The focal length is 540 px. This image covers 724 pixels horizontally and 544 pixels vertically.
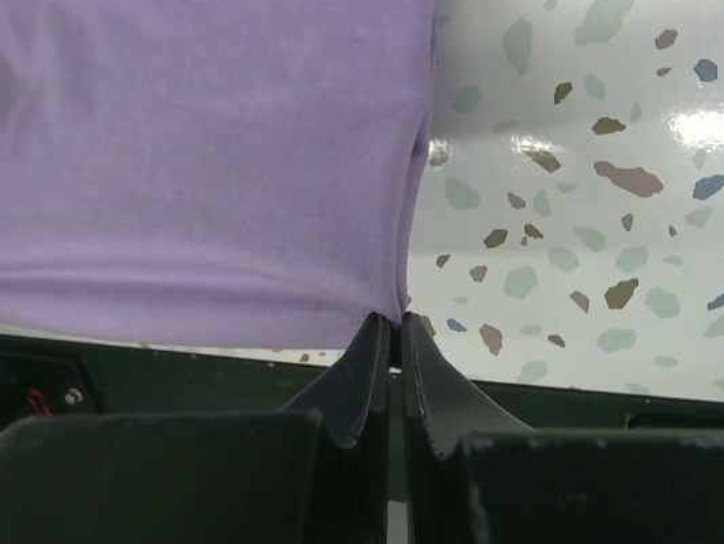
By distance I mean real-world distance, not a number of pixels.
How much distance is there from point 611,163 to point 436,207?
87 mm

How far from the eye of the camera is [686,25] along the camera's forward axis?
0.198 metres

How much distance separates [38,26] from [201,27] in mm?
103

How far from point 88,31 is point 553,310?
0.287 m

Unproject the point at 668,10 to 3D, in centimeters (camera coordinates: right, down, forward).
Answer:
(12.1, -10.3, 19.8)

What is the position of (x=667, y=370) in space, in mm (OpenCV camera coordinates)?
(160, 52, 268)

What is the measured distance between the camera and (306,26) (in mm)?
248

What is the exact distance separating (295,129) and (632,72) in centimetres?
16.0

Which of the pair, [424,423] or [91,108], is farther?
[91,108]

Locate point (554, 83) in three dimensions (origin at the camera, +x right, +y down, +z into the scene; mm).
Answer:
(85, -82, 226)

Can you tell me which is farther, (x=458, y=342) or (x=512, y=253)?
(x=458, y=342)

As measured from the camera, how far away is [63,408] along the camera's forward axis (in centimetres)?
48.2

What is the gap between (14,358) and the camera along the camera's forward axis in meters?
0.474

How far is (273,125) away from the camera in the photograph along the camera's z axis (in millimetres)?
279

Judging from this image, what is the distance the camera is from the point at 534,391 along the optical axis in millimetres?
305

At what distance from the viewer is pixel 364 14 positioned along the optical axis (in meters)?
0.236

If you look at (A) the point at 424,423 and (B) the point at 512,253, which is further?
(B) the point at 512,253

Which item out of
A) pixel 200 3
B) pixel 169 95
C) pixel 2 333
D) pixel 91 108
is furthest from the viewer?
pixel 2 333

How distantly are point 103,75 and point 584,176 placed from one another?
0.260 meters

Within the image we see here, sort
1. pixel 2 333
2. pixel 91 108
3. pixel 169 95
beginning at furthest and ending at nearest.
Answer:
1. pixel 2 333
2. pixel 91 108
3. pixel 169 95

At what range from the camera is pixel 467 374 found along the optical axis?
31.9 centimetres

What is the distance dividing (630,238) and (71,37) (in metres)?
0.309

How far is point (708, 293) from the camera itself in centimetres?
24.2
